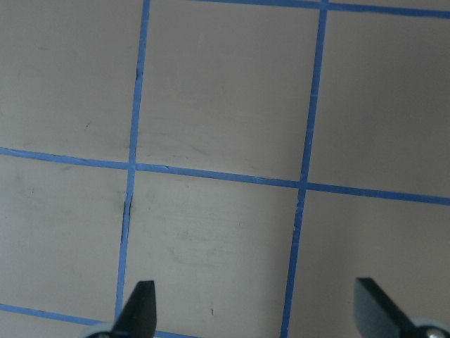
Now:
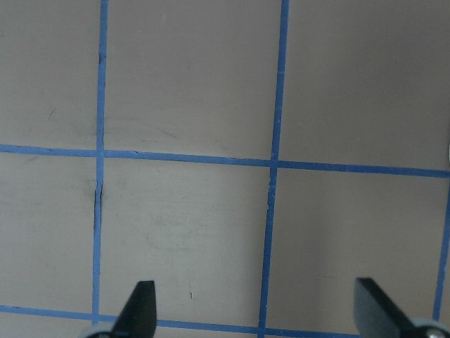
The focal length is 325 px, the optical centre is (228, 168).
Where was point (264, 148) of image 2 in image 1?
[293, 170]
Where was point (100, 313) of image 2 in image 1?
hidden
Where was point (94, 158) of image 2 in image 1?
[126, 171]
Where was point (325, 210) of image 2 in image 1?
[352, 236]
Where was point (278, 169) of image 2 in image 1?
[307, 191]
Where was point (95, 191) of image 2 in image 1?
[125, 203]
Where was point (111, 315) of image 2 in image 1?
hidden
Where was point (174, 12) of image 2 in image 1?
[211, 32]
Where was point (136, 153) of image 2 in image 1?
[166, 167]
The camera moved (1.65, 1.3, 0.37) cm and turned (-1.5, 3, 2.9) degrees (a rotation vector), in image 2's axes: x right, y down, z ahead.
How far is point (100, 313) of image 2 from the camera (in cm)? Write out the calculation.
In image 1: hidden, so can't triangulate
Estimated depth ≈ 46.9 cm
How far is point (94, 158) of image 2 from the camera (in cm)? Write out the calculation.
In image 1: (126, 171)
Lens distortion: small
Corrected for the turn = (126, 171) rotated by (1.5, -3, -2.9) degrees = (107, 168)
Parallax in x = 107 - 94 = 13 px
Pixels from centre = 107 - 228 = -121 px
Depth = (focal length × move right - pixels from centre × move ahead) / parallax = (325 × 1.65 - (-121) × 0.37) / 13 = (536.25 - (-44.77)) / 13 = 581.02 / 13 = 44.7 cm
